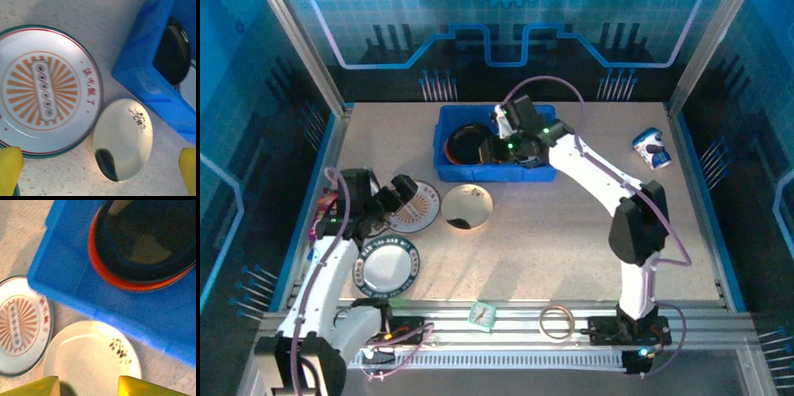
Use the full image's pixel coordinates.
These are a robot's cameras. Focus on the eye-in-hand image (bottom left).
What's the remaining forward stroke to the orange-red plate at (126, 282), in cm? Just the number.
17.3
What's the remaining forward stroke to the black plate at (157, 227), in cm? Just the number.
19.6
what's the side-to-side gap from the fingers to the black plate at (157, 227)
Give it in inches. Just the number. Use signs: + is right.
+3.3
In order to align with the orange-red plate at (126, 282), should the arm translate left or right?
right
